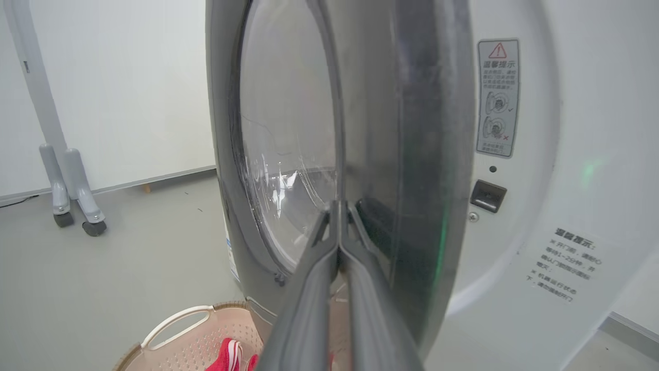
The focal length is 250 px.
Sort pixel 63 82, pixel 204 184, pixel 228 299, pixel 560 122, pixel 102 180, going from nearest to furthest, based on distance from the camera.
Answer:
pixel 560 122
pixel 228 299
pixel 63 82
pixel 102 180
pixel 204 184

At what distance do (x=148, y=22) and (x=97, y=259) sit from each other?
0.790m

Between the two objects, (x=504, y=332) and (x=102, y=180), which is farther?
(x=102, y=180)

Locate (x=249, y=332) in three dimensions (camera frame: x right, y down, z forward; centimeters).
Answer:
(-13.9, 21.7, 42.8)

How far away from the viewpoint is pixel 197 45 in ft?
3.107

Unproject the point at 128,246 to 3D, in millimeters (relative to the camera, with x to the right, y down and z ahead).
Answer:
(-622, 121, 757)

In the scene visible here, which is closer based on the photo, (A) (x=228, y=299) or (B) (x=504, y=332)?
(B) (x=504, y=332)

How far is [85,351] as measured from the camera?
459 millimetres

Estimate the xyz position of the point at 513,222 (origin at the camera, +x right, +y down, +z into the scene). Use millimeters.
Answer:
(132, 11, 178)

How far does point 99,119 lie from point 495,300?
1160 millimetres

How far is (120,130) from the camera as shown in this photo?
86.5cm

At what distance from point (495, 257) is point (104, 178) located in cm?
117.0

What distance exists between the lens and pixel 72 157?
2.570 ft

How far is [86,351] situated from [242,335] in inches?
12.91

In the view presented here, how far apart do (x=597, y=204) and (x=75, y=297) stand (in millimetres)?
902

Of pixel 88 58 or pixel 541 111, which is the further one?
pixel 88 58

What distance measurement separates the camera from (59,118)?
29.17 inches

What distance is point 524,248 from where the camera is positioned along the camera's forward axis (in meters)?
0.172

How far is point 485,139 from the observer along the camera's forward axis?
18.2 centimetres

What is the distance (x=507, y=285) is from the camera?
18.5cm

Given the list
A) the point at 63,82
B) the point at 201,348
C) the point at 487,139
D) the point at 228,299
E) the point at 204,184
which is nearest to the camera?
the point at 487,139

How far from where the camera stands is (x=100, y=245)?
74.5 centimetres

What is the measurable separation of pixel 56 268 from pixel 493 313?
3.223 feet
